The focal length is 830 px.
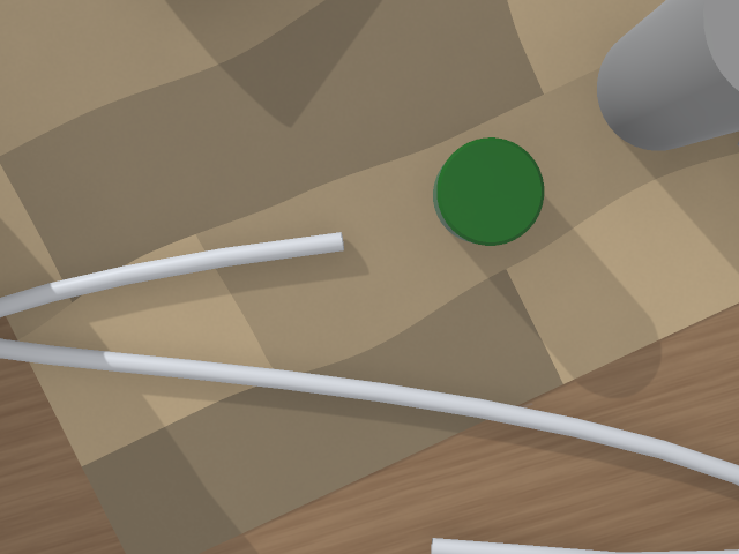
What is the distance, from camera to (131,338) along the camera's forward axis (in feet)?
0.60

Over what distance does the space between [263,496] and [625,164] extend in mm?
106

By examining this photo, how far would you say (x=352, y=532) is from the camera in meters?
0.18

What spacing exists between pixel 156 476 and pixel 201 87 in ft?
0.28

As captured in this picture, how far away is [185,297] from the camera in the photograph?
181mm

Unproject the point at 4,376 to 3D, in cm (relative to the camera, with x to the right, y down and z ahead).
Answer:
(-7.8, 2.2, 18.4)

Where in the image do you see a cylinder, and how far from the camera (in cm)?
(489, 192), 15.7 cm

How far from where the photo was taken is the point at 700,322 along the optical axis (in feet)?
0.58

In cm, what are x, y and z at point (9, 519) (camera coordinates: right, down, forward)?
(-7.8, 5.3, 18.6)

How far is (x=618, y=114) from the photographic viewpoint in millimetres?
165

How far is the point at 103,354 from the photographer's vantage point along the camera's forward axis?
0.18 metres

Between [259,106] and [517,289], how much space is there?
0.07 meters

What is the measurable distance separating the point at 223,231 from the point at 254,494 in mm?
58

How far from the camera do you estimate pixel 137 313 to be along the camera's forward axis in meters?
0.18

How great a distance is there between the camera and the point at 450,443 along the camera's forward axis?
7.14 inches
